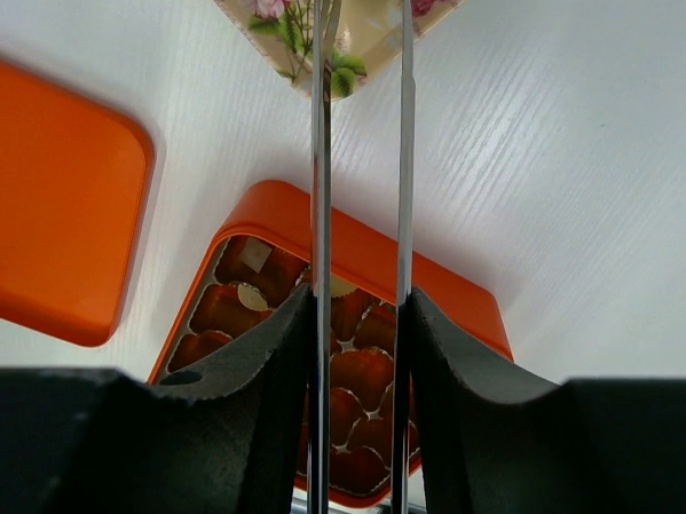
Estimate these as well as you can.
1. If a grasp were aimed at the exact centre of this view, on which side of the lid would the gripper close, left or right?
[a] left [b] right
[b] right
2. If this photo were rotated 180 degrees, which side would the lid be on, right or left?
[a] right [b] left
[a] right
